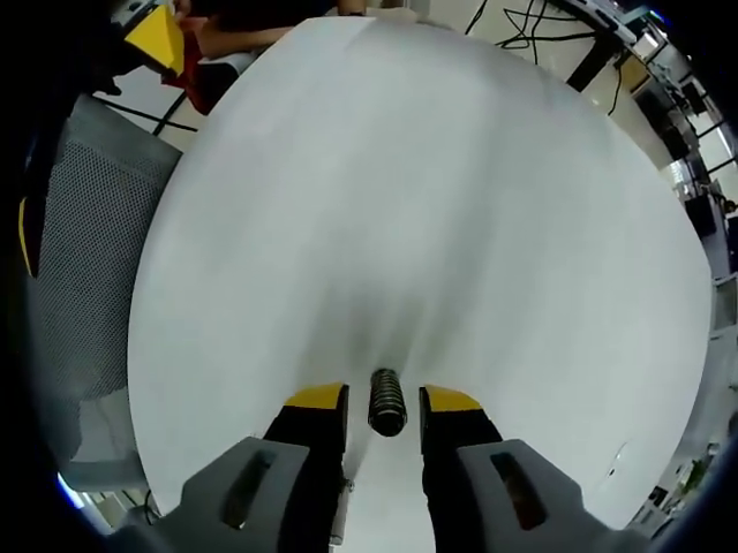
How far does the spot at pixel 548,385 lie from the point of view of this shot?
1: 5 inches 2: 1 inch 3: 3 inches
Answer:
1
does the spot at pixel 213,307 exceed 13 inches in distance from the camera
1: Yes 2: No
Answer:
2
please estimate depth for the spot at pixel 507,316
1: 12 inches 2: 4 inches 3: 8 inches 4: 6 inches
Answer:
4
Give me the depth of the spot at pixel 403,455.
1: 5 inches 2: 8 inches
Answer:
1
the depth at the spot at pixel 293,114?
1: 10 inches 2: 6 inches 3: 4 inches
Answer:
2
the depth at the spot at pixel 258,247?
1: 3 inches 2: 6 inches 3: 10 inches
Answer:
2
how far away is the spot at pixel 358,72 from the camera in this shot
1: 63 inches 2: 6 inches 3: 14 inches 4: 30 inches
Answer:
2
